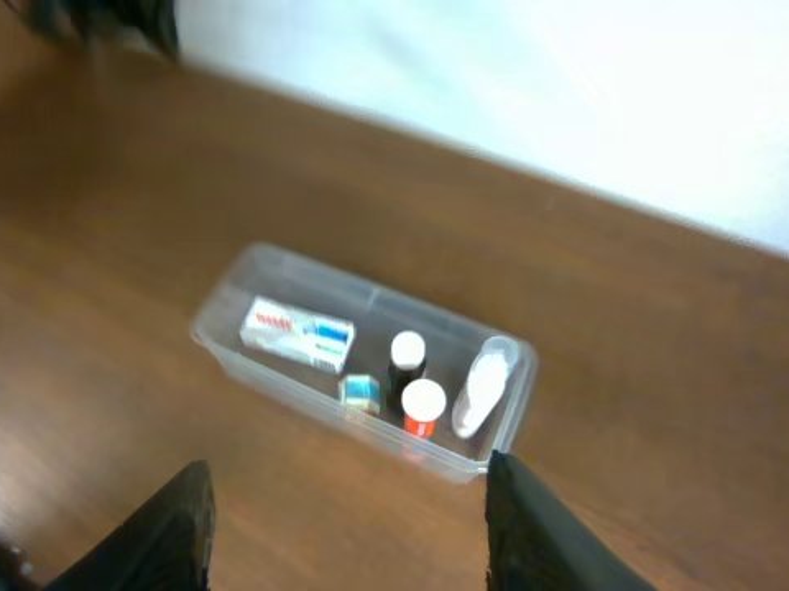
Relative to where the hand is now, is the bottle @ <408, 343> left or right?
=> right
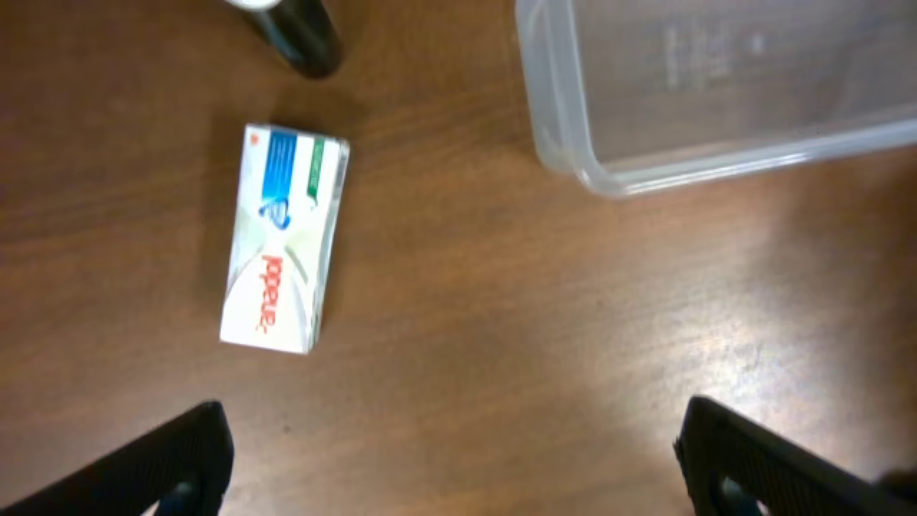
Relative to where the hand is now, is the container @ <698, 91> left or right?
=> right
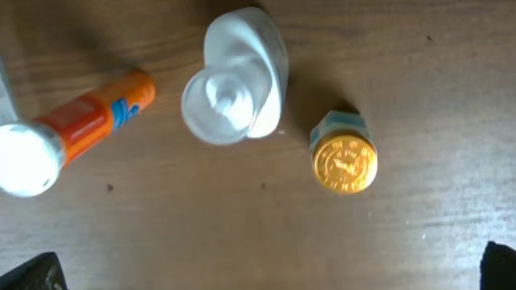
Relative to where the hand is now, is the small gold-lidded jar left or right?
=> right
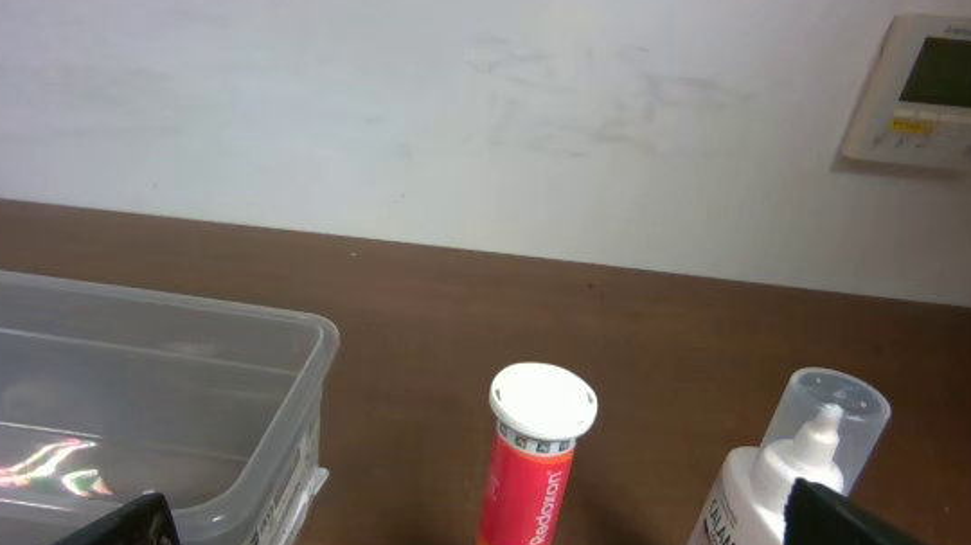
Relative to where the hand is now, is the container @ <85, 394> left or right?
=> left
